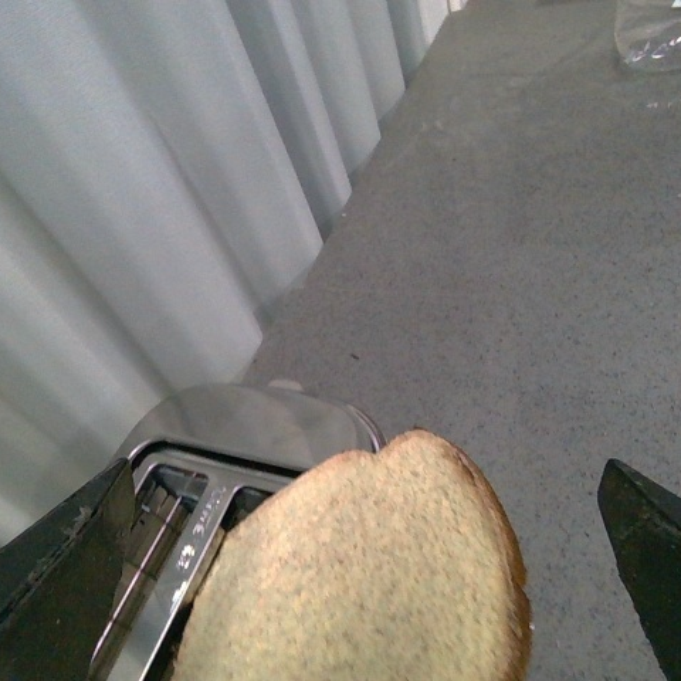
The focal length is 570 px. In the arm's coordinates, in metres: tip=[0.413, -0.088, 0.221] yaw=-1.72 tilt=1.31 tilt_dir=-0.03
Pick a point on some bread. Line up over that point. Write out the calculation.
Bread: at (358, 573)
Going straight down, the gripper lands at: (445, 606)
Error right in the picture ≈ -0.025 m
Error up in the picture ≈ 0.014 m
Picture right, in the arm's axes = (cos(yaw), sin(yaw)) = (cos(-1.72), sin(-1.72)) = (-0.149, -0.989)
Picture up, in the arm's axes = (-sin(yaw), cos(yaw)) = (0.989, -0.149)
Move = error right × picture right + error up × picture up = -0.025 × (-0.149, -0.989) + 0.014 × (0.989, -0.149) = (0.018, 0.023) m
Goal = tip + move = (0.413, -0.088) + (0.018, 0.023) = (0.431, -0.065) m
Length of the move = √(0.018² + 0.023²) = 0.029 m
Lined up before moving (within 0.02 m)? 0.029 ≥ 0.02, so no
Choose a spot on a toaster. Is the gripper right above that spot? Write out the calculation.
Toaster: at (230, 477)
Going straight down, the gripper lands at: (445, 606)
Error right in the picture ≈ -0.101 m
Error up in the picture ≈ 0.089 m
Picture right, in the arm's axes = (cos(yaw), sin(yaw)) = (cos(-1.72), sin(-1.72)) = (-0.149, -0.989)
Picture up, in the arm's axes = (-sin(yaw), cos(yaw)) = (0.989, -0.149)
Move = error right × picture right + error up × picture up = -0.101 × (-0.149, -0.989) + 0.089 × (0.989, -0.149) = (0.103, 0.087) m
Goal = tip + move = (0.413, -0.088) + (0.103, 0.087) = (0.516, -0.001) m
Length of the move = √(0.103² + 0.087²) = 0.135 m
Lined up (within 0.02 m)? 0.135 ≥ 0.02, so no
